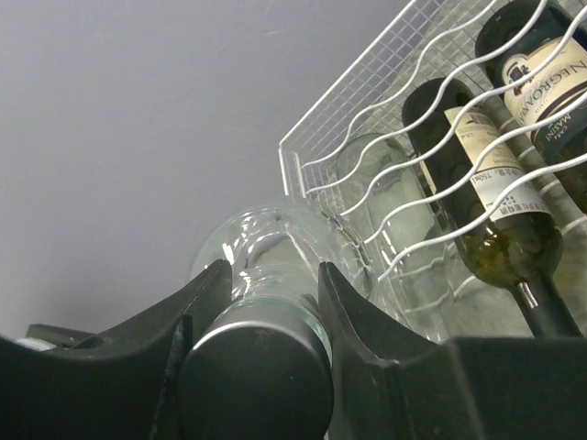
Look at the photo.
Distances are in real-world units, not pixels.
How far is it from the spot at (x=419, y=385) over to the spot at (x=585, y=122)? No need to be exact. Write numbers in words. Thirty centimetres
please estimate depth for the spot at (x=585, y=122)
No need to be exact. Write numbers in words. Twenty-seven centimetres
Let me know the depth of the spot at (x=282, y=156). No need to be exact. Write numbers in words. Forty-four centimetres
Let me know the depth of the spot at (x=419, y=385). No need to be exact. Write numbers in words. Four centimetres
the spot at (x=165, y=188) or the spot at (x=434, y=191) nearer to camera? The spot at (x=434, y=191)
